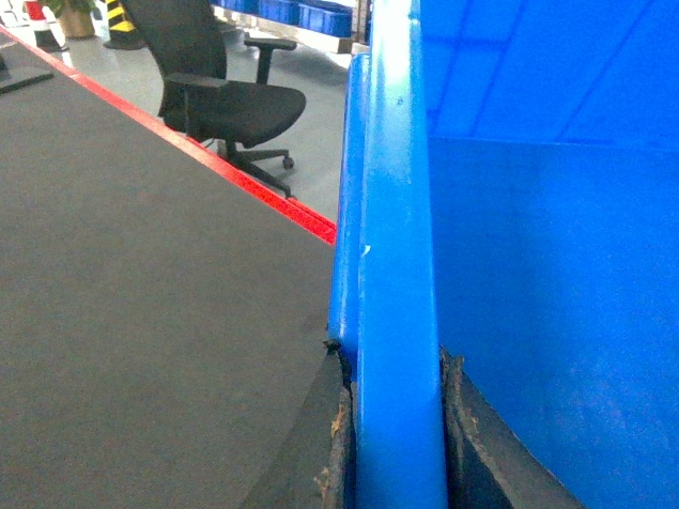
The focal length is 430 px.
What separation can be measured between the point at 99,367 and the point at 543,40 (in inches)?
17.77

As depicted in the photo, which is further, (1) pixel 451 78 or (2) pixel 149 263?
(2) pixel 149 263

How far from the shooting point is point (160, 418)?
37.7cm

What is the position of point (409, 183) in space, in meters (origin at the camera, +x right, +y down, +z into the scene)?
(0.016, -0.017, 0.101)

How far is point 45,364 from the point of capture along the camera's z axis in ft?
1.38

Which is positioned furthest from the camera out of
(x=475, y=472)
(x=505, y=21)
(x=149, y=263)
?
(x=149, y=263)

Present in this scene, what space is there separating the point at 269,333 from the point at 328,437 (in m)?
0.40

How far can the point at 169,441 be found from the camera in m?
0.36

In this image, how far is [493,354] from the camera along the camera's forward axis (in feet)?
0.77

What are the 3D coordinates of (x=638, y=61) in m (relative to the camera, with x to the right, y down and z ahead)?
(0.173, -0.112, 0.247)

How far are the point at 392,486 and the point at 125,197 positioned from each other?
0.71 metres

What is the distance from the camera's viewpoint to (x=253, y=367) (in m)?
0.43

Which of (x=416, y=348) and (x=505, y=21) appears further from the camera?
(x=505, y=21)

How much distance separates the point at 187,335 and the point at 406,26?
0.40m

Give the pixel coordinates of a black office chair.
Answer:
[227,99]

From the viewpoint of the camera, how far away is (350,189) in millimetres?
118

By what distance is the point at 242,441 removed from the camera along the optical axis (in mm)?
365

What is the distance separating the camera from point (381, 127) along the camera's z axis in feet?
0.36
